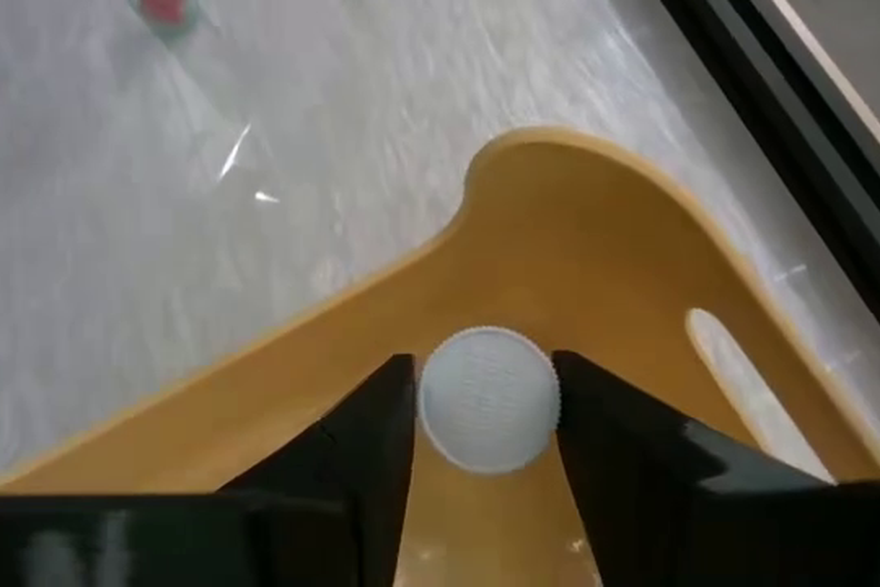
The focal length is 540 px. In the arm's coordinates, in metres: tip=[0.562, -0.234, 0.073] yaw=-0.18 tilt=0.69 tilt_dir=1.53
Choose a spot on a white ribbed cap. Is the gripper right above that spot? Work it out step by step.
White ribbed cap: at (488, 395)
Where the gripper would land: (493, 383)
Offset right in the picture ≈ 0.000 m
Offset up in the picture ≈ -0.005 m
Picture right, in the arm's axes = (cos(yaw), sin(yaw)) = (cos(-0.18), sin(-0.18)) = (0.984, -0.179)
Picture up, in the arm's axes = (-sin(yaw), cos(yaw)) = (0.179, 0.984)
Move = offset right × picture right + offset up × picture up = 0.000 × (0.984, -0.179) + (-0.005) × (0.179, 0.984) = (-0.001, -0.005) m
New position = tip + move = (0.562, -0.234) + (-0.001, -0.005) = (0.561, -0.239) m
Length of the move = √((-0.001)² + (-0.005)²) = 0.005 m
Lined up (within 0.02 m)? 0.005 < 0.02, so yes
